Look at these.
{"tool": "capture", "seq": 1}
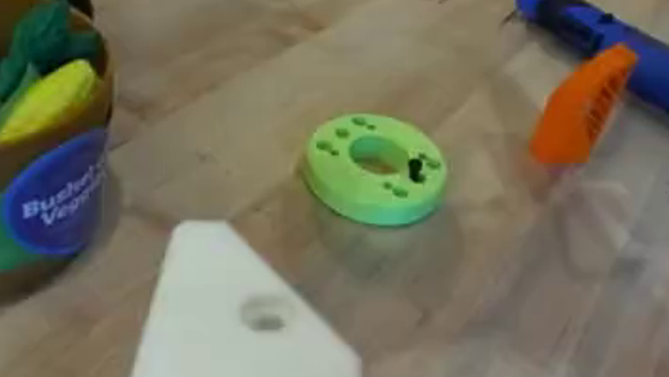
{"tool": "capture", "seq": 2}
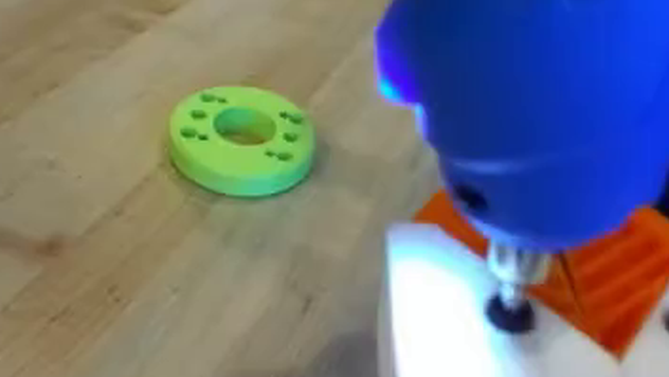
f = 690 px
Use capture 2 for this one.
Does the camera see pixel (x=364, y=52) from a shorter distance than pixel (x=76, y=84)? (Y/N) N.
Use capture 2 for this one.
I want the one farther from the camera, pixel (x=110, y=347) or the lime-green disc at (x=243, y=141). The lime-green disc at (x=243, y=141).
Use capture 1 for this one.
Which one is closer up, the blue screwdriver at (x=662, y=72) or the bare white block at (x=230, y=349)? The bare white block.
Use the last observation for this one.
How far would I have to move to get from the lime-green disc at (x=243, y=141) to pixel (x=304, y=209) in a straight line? 0.064 m.
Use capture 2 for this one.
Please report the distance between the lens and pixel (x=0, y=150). 0.393 m.
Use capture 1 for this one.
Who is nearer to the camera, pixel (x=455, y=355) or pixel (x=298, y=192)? Pixel (x=455, y=355).
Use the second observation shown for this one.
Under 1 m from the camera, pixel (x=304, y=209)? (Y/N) Y.
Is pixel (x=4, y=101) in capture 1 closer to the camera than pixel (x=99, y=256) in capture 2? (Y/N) Y.
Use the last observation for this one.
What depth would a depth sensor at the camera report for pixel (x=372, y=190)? 0.427 m.
